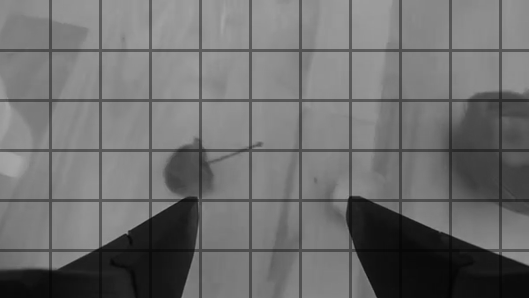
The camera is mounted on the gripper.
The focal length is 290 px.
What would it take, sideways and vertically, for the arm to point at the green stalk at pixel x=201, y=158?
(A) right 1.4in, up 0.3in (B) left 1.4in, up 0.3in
(B)
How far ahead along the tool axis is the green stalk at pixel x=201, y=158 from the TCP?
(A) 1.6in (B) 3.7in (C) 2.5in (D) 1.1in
(A)
